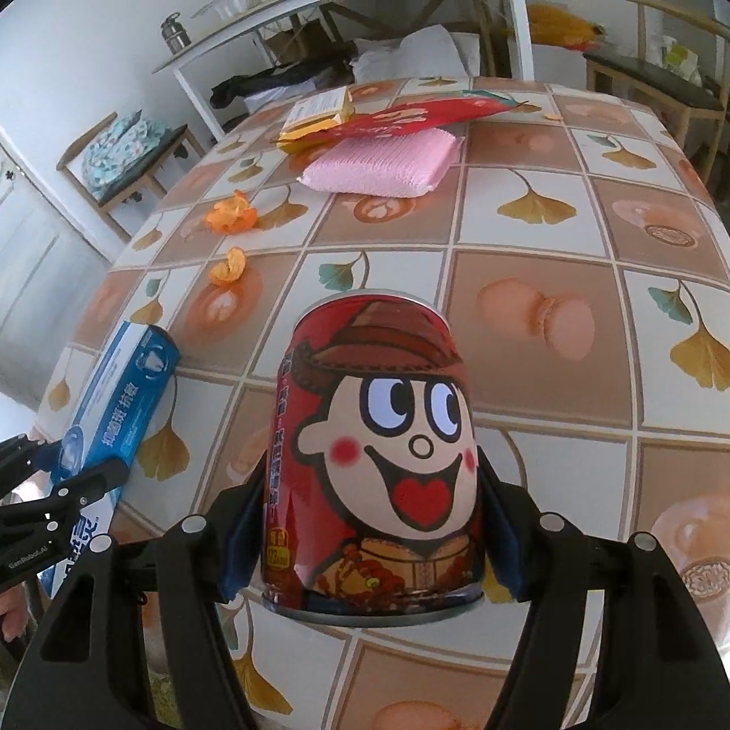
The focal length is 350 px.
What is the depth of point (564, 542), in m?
0.064
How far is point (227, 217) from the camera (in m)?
0.253
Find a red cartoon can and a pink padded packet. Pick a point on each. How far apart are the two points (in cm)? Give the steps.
Red cartoon can: at (372, 500), depth ≈ 7.3 cm
Pink padded packet: at (406, 165), depth ≈ 19.8 cm
Offset across the image ≈ 16.5 cm
Depth offset = 19.8 - 7.3 = 12.5 cm
Distance = sqrt(offset across the image^2 + depth offset^2) = sqrt(16.5^2 + 12.5^2) = 20.7 cm
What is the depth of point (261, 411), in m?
0.172
